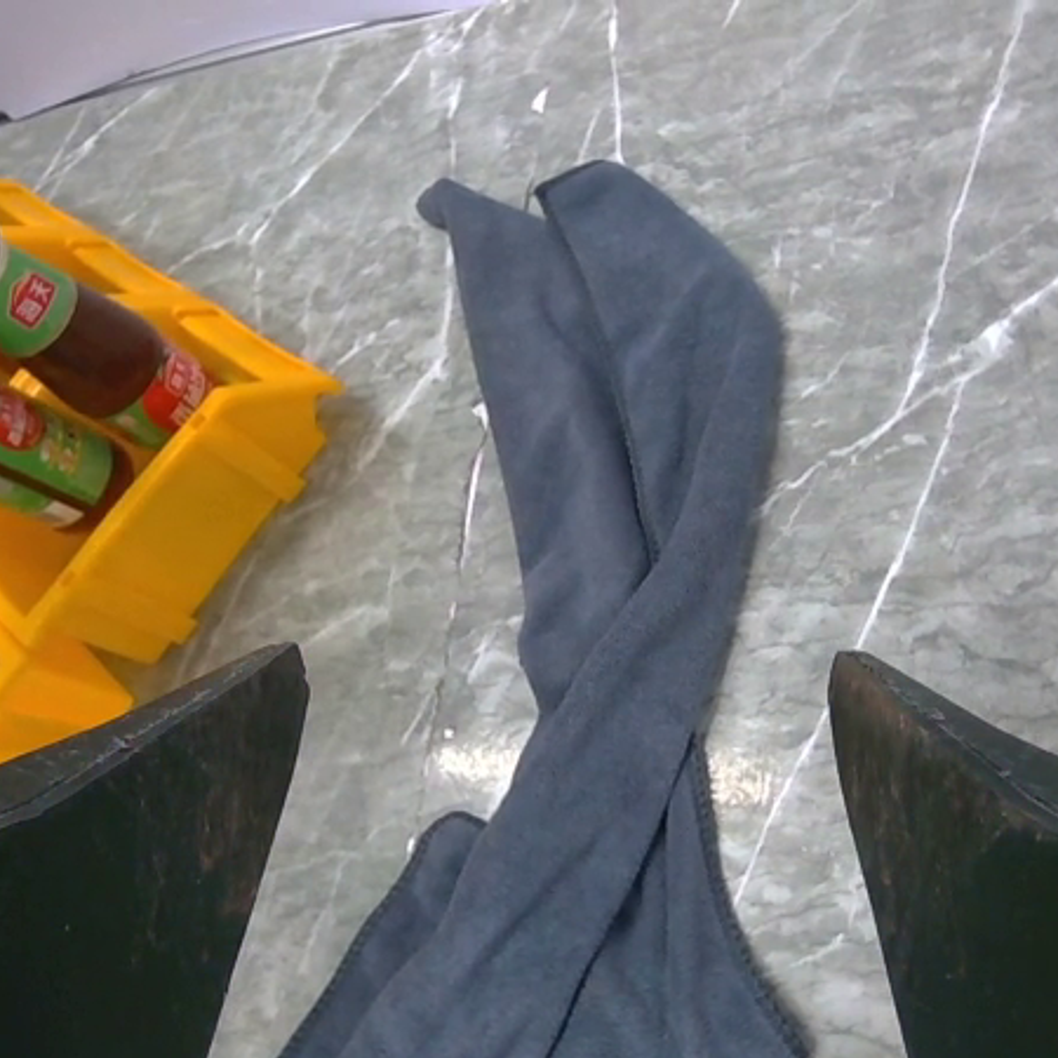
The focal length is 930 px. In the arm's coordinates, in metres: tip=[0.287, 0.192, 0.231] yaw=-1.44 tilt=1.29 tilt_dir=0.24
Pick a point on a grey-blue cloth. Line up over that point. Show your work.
Grey-blue cloth: pixel (553, 974)
Where the gripper would land: (800, 827)
Error right in the image ~ -0.088 m
Error up in the image ~ -0.050 m
Image right, in the arm's axes = (cos(yaw), sin(yaw)) = (cos(-1.44), sin(-1.44)) = (0.130, -0.991)
Image up, in the arm's axes = (-sin(yaw), cos(yaw)) = (0.991, 0.130)
Move = error right * image right + error up * image up = -0.088 * (0.130, -0.991) + (-0.050) * (0.991, 0.130) = (-0.061, 0.081) m
New position = tip + move = (0.287, 0.192) + (-0.061, 0.081) = (0.226, 0.273) m
Length of the move = sqrt((-0.061)**2 + 0.081**2) = 0.101 m
Lined up to begin with (within 0.02 m)? 0.101 >= 0.02, so no
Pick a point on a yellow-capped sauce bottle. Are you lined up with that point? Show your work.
Yellow-capped sauce bottle: pixel (76, 339)
Where the gripper would land: (800, 827)
Error right in the image ~ -0.263 m
Error up in the image ~ 0.194 m
Image right, in the arm's axes = (cos(yaw), sin(yaw)) = (cos(-1.44), sin(-1.44)) = (0.130, -0.991)
Image up, in the arm's axes = (-sin(yaw), cos(yaw)) = (0.991, 0.130)
Move = error right * image right + error up * image up = -0.263 * (0.130, -0.991) + 0.194 * (0.991, 0.130) = (0.158, 0.286) m
New position = tip + move = (0.287, 0.192) + (0.158, 0.286) = (0.445, 0.478) m
Length of the move = sqrt(0.158**2 + 0.286**2) = 0.327 m
Lined up (within 0.02 m)? 0.327 >= 0.02, so no
